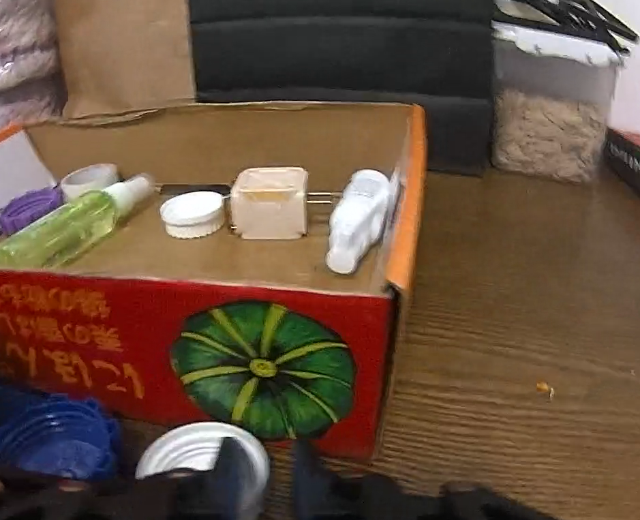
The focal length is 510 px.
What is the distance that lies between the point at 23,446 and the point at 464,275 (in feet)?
0.747

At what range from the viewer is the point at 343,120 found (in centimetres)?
33.2

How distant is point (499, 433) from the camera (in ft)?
0.576

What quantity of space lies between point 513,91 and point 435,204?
0.131m

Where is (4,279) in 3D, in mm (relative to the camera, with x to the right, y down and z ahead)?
(-109, 4, 152)

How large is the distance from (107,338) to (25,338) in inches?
1.65

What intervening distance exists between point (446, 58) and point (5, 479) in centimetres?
38.6

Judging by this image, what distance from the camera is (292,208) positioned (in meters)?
0.294

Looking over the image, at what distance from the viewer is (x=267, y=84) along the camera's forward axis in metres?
0.418

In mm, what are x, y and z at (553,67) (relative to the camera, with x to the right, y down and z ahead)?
(188, -158, 356)

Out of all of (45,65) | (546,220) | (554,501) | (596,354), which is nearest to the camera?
(554,501)

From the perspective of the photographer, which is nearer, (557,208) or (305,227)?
(305,227)

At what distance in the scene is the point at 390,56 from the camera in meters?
0.379

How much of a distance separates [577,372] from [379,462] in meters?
0.104

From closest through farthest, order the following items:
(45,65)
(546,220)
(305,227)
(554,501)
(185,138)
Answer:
1. (554,501)
2. (305,227)
3. (546,220)
4. (185,138)
5. (45,65)

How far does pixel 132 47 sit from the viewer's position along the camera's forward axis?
465mm

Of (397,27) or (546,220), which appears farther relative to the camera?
(397,27)

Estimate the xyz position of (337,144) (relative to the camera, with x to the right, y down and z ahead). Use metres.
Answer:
(0.013, -0.078, 0.339)

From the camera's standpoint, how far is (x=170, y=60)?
0.455 meters

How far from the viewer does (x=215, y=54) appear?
417 millimetres

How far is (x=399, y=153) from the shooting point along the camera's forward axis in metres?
0.333

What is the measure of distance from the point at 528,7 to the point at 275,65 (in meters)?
0.216

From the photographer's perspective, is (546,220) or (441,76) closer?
(546,220)
